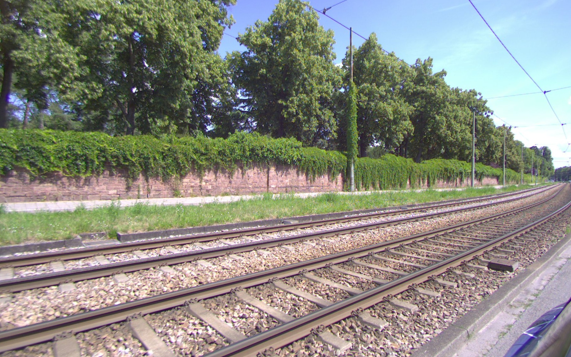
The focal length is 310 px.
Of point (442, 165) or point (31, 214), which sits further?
point (442, 165)

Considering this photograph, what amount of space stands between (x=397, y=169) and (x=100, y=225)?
26324mm

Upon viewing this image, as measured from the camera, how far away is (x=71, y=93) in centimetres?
1324

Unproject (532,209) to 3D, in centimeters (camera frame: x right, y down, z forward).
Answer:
(1247, 150, 1598)

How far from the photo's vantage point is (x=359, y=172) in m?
25.6

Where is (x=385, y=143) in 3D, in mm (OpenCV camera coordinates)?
(11198, -3793, 35191)

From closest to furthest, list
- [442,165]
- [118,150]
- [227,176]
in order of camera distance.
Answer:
[118,150], [227,176], [442,165]

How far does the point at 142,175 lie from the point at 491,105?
6123 centimetres

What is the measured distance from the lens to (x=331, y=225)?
32.0 feet

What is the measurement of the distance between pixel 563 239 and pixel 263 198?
376 inches

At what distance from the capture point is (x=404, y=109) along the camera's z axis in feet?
101

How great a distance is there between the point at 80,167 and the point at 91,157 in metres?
0.57

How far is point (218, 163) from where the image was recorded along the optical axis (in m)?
17.2

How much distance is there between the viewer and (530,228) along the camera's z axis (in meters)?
9.27

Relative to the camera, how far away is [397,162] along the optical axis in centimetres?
2889

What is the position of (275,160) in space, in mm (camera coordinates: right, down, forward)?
(-646, -1123, 19752)

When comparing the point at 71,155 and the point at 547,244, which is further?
the point at 71,155

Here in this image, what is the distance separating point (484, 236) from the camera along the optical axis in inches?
328

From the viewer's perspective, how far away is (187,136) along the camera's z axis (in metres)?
16.4

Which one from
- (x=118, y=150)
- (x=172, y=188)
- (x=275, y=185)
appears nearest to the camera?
(x=118, y=150)

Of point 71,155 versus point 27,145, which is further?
point 71,155

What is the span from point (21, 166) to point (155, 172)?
5034mm

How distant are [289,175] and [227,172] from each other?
469 cm
